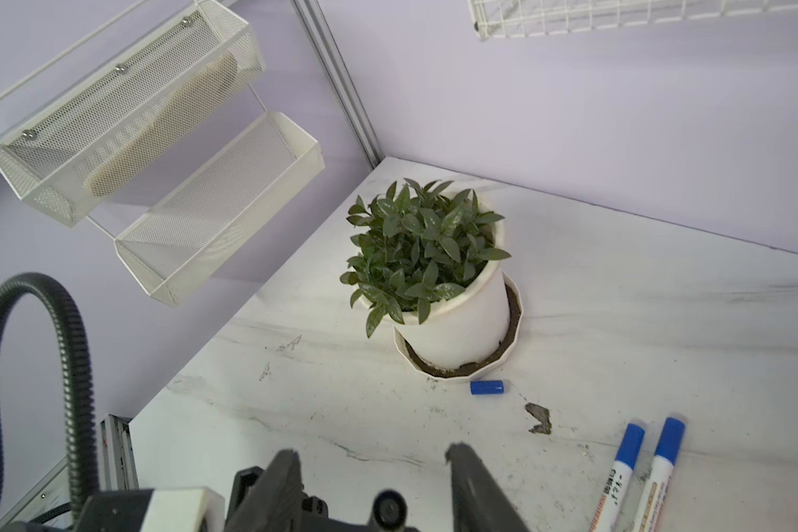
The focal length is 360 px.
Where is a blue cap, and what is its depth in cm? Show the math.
Position in the image: (674, 427)
Opposite edges: (665, 457), (676, 419)
Span in pixels = √((676 - 665)² + (457 - 419)²) = 40 px
Actual span ≈ 3.2 cm
Depth = focal length · actual span / span in pixels = 360 · 3.2 / 40 = 28.8 cm
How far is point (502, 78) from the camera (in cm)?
46.2
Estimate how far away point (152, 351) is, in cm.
67.0
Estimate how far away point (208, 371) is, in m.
0.628
